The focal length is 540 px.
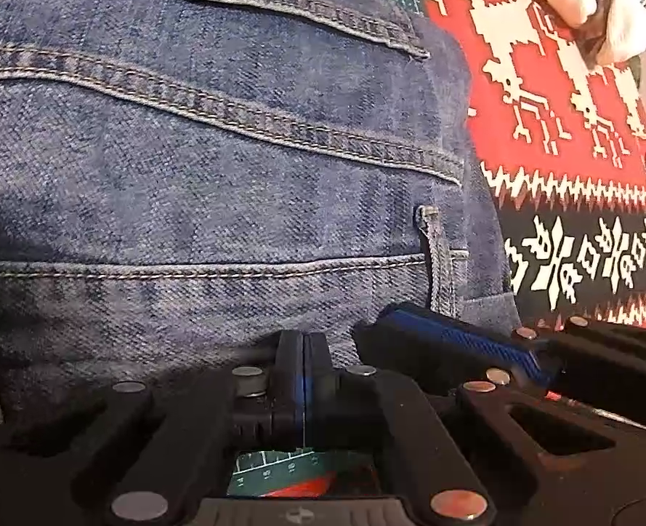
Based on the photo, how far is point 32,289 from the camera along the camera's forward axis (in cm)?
12.1

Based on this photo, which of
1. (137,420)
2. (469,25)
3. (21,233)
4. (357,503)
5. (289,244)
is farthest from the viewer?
(469,25)

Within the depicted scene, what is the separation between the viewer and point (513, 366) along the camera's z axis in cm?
15.5

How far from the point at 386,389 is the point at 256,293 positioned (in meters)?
0.066

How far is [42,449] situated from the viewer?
2.91 inches

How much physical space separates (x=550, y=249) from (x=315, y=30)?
199 millimetres

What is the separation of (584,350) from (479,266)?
7.4 cm

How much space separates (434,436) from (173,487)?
0.041m

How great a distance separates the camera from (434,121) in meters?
0.215

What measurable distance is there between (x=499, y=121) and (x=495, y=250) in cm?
10.4

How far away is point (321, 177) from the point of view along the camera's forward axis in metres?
0.178

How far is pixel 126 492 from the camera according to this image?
0.063 meters

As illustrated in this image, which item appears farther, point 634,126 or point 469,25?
point 634,126

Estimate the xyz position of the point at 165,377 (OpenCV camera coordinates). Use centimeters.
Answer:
(-4.2, 3.1, 13.8)

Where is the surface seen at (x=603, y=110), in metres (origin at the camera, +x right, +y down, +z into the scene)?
(0.242, -0.125, 0.405)

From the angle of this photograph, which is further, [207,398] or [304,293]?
[304,293]

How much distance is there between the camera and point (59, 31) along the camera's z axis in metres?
0.130

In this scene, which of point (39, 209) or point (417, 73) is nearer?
point (39, 209)

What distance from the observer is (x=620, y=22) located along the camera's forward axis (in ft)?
1.196

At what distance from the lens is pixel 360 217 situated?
0.611 ft

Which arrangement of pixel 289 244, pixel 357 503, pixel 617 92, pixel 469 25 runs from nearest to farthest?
pixel 357 503 < pixel 289 244 < pixel 469 25 < pixel 617 92

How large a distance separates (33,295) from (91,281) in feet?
0.054

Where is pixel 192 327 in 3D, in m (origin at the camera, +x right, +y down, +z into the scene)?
(-0.036, 0.018, 0.146)
